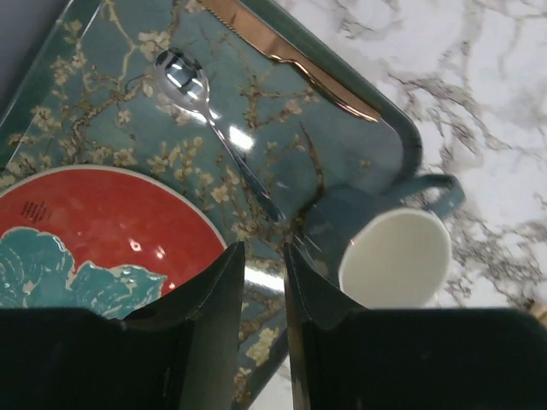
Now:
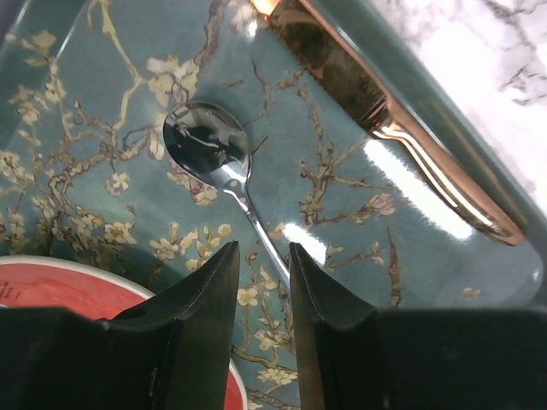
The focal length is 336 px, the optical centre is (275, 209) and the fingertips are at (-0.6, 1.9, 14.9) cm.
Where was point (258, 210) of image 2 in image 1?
[218, 123]
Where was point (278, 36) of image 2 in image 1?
[212, 13]
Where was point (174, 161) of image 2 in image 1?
[160, 95]
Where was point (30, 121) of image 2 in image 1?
[60, 83]
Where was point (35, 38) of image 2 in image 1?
[71, 24]
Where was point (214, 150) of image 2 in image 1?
[186, 85]
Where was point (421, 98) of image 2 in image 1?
[296, 35]
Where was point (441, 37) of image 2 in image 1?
[298, 7]
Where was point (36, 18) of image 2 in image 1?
[74, 10]
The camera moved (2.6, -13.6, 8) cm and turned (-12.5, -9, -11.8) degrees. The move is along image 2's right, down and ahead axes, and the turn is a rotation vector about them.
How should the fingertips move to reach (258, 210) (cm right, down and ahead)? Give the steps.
In image 1: (218, 123)
Lens distortion: small
With the camera's turn undone = (218, 123) rotated by (12.5, 9, 11.8) degrees = (297, 35)
Shift in y = 35 − 210 = -175 px
Pixels from centre = 35 − 209 = -174 px
Depth = (focal length × move down − pixels from centre × move ahead) / shift = (336 × (-13.6) − (-174) × 8) / (-175) = (-4569.6 − (-1392)) / (-175) = -3177.6 / (-175) = 18.2 cm
Right of the camera = (x − centre x) × depth / focal length = (258 − 275) × 18.2 / 336 = -0.9 cm
Down from the camera = (y − centre y) × depth / focal length = (210 − 209) × 18.2 / 336 = 0.1 cm
From the fingertips = (right, down, depth) − fingertips = (-0.9, 0.1, 18.2) − (-0.6, 1.9, 14.9) = (-0.3, -1.8, 3.3) cm
Between the fingers? no
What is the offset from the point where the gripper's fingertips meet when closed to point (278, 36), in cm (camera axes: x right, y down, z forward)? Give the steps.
In image 1: (212, 13)
Lens distortion: small
With the camera's turn undone = (212, 13) rotated by (12.5, 9, 11.8) degrees = (316, -104)
Shift in y = -104 − 36 = -140 px
Pixels from centre = -104 − 209 = -313 px
Depth = (focal length × move down − pixels from centre × move ahead) / shift = (336 × (-13.6) − (-313) × 8) / (-140) = (-4569.6 − (-2504)) / (-140) = -2065.6 / (-140) = 14.8 cm
Right of the camera = (x − centre x) × depth / focal length = (278 − 275) × 14.8 / 336 = 0.1 cm
Down from the camera = (y − centre y) × depth / focal length = (36 − 209) × 14.8 / 336 = -7.6 cm
From the fingertips = (right, down, depth) − fingertips = (0.1, -7.6, 14.8) − (-0.6, 1.9, 14.9) = (0.7, -9.5, -0.1) cm
Between the fingers? no
